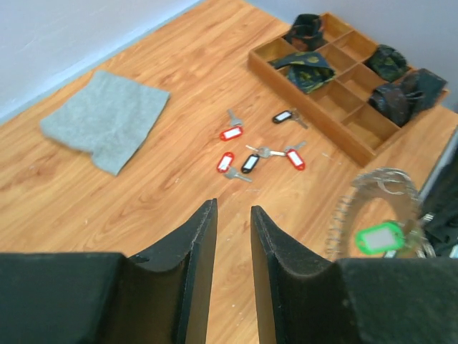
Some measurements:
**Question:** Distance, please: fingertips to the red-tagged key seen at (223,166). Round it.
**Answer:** My estimate: 37 cm.

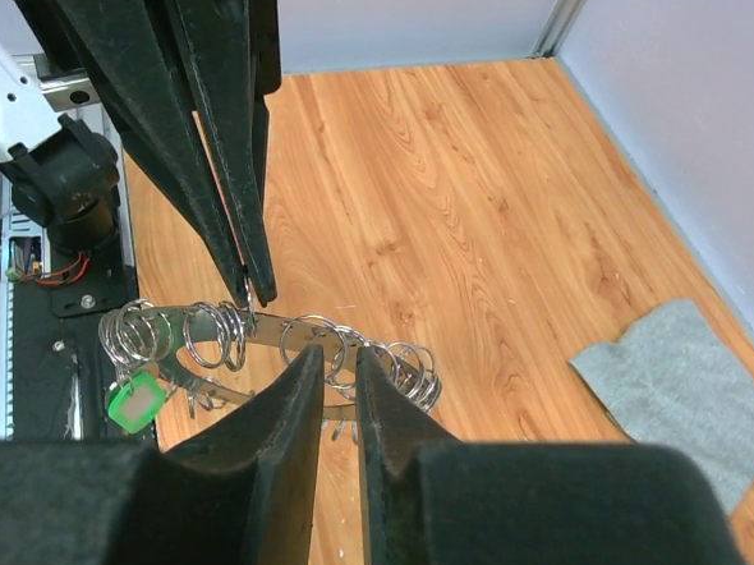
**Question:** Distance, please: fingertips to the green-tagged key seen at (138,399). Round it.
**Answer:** My estimate: 7 cm.

